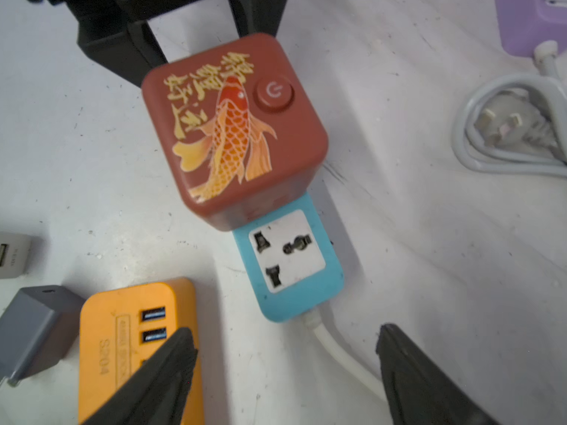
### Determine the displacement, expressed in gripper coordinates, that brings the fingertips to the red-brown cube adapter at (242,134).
0.016 meters left, 0.068 meters up, 0.025 meters forward

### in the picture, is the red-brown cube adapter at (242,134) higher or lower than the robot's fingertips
higher

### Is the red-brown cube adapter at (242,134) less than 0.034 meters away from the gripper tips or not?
no

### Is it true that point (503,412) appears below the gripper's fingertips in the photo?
yes

